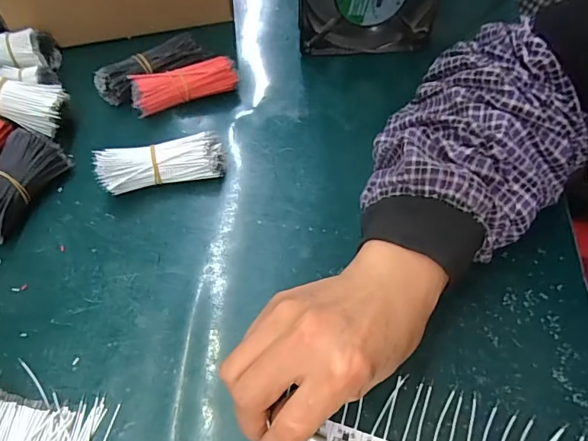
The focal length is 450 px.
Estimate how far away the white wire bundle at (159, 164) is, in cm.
35.8
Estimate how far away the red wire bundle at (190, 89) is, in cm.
40.1
